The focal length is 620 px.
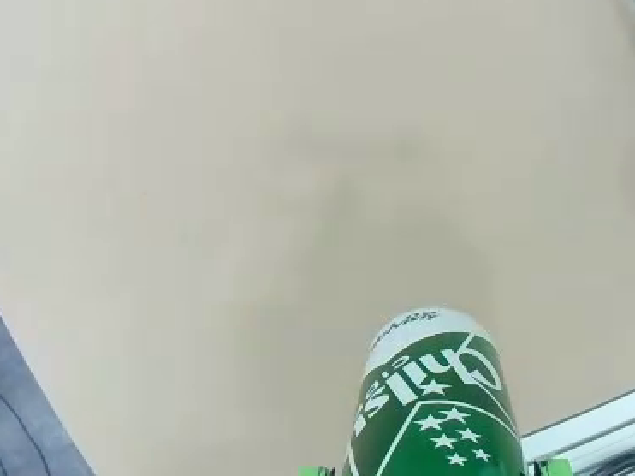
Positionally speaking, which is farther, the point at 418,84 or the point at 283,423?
the point at 283,423

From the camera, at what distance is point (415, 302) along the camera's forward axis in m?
0.374

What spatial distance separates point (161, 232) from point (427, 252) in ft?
0.571

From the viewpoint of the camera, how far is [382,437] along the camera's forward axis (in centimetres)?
13.6

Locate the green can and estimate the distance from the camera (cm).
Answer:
(430,447), 12.3 cm

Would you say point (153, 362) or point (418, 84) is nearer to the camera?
point (418, 84)

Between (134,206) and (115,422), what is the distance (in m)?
0.172

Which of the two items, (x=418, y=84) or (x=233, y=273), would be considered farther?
(x=233, y=273)

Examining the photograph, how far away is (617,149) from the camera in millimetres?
328

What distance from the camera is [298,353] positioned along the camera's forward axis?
1.311ft

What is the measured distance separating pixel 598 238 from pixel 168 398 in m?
0.312

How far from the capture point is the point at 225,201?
39.0 centimetres

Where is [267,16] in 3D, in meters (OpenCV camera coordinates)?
(-0.030, -0.135, 0.361)

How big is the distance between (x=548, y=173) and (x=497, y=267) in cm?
6.4

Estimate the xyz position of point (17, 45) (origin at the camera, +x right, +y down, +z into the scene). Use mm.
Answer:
(-218, -145, 405)

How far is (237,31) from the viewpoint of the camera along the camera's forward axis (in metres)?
0.367

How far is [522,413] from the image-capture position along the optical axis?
1.216ft

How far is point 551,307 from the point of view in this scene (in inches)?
13.94
